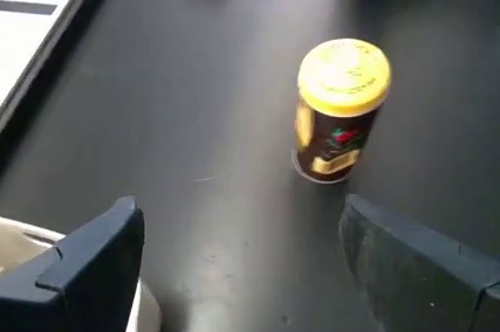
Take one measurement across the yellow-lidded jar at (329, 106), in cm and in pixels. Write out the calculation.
Actual size: about 4.7 cm
Edges: (298, 92), (370, 124)
Size in the image = sqrt((370 - 298)^2 + (124 - 92)^2) = 79 px
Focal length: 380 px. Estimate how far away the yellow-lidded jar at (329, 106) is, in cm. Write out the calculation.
Depth = focal length * actual size / size in the image = 380 * 4.7 / 79 = 22.6 cm
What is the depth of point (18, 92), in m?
0.381
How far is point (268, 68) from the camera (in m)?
0.373
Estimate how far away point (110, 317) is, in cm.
7.9
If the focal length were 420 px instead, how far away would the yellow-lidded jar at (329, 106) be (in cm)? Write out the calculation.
Depth = focal length * actual size / size in the image = 420 * 4.7 / 79 = 25.0 cm
